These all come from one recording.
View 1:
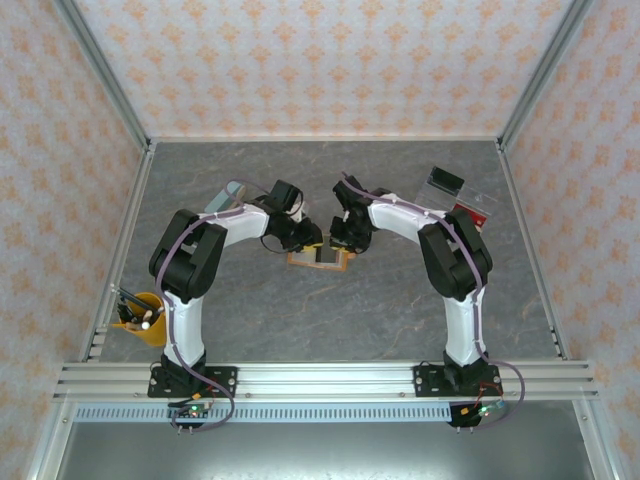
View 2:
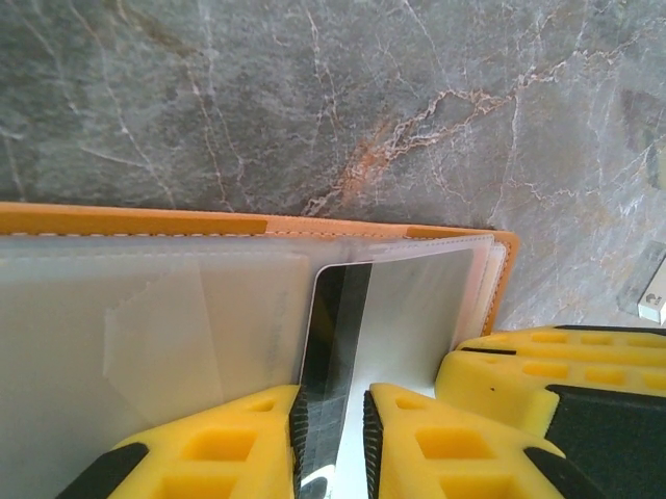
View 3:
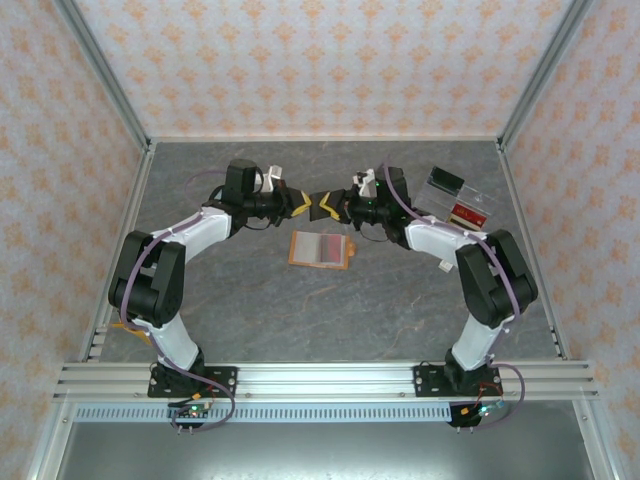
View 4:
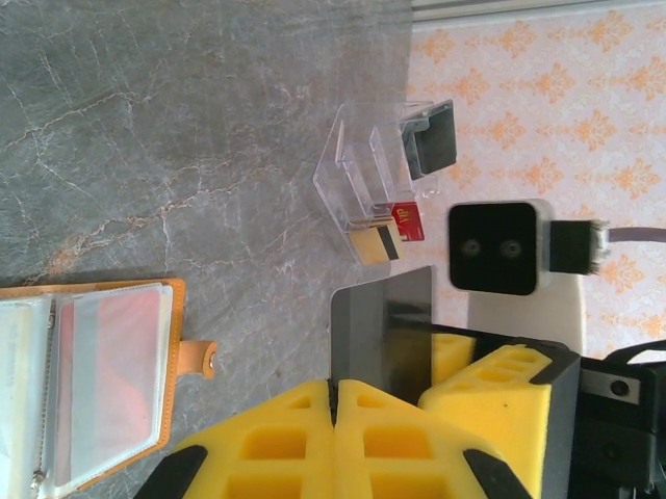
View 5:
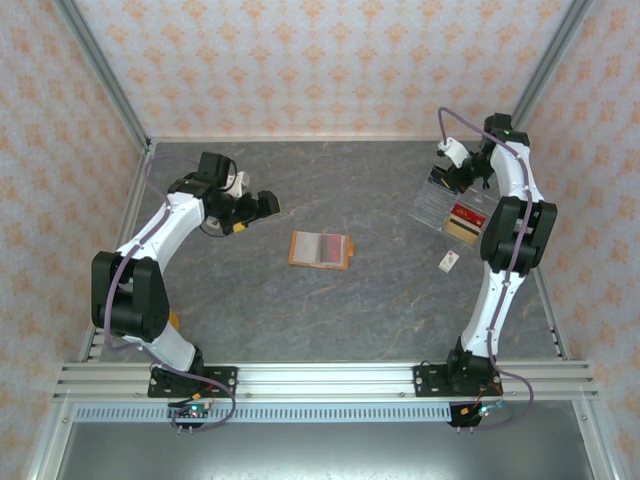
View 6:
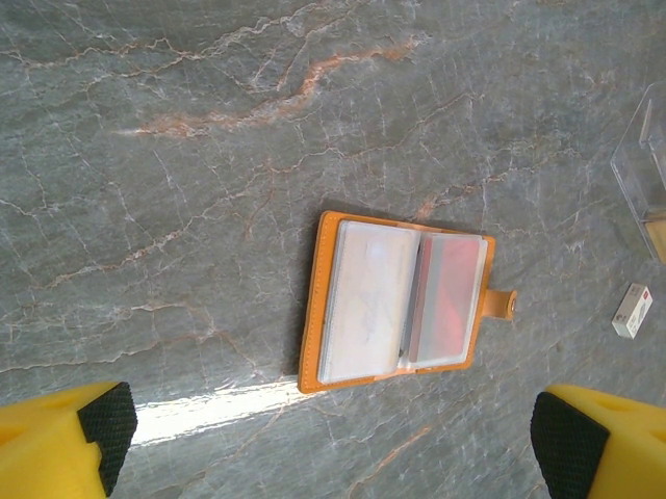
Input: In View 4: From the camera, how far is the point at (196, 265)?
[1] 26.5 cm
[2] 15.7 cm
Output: [1]
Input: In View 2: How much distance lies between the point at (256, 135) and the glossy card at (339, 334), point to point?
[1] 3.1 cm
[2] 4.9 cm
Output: [2]
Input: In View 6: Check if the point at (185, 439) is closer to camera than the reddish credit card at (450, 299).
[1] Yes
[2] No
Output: [1]
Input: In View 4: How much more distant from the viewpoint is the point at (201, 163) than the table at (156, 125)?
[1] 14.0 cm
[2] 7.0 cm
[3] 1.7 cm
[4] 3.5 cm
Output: [4]
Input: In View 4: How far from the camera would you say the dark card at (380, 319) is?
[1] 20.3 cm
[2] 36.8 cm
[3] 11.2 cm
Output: [3]
